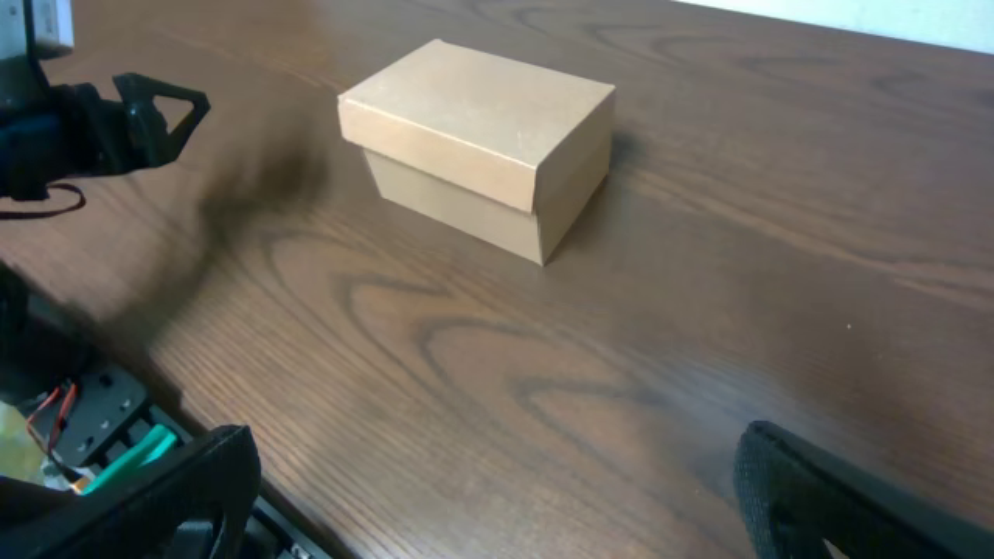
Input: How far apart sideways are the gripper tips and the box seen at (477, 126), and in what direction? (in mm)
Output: 14 millimetres left
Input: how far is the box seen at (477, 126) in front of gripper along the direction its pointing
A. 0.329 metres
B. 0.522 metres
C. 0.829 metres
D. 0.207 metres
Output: A
